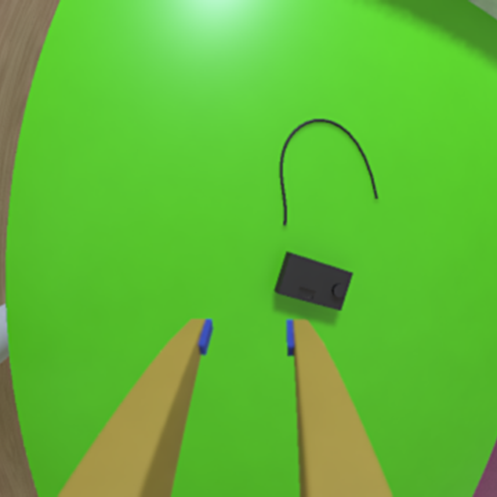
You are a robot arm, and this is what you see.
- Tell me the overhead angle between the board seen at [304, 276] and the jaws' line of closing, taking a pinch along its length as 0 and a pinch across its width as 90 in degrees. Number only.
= 19
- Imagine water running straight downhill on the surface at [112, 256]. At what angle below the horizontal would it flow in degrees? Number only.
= 0
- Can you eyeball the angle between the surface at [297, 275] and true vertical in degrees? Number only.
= 90
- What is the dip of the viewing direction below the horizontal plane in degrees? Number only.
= 78
